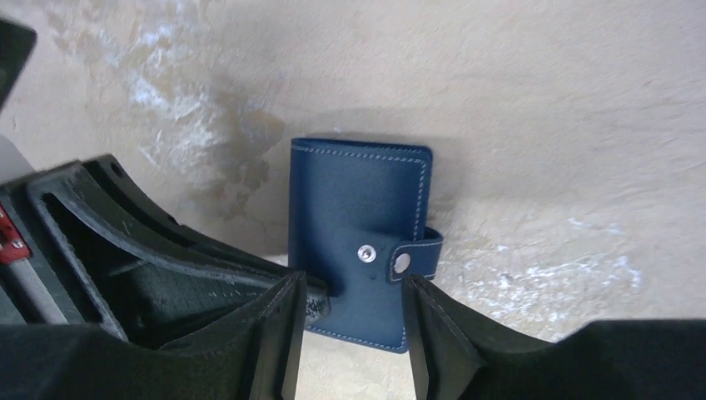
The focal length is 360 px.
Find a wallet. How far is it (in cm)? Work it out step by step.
Pixel: (364, 242)
Endpoints: (359, 343), (369, 142)
Size in the image = √((369 - 359)² + (343 - 142)²) = 201 px
True size ≈ 10.9 cm
Distance from the camera = focal length · true size / size in the image = 360 · 10.9 / 201 = 19.5 cm
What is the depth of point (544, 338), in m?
0.200
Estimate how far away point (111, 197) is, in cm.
13.4
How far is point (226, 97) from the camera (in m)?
0.206
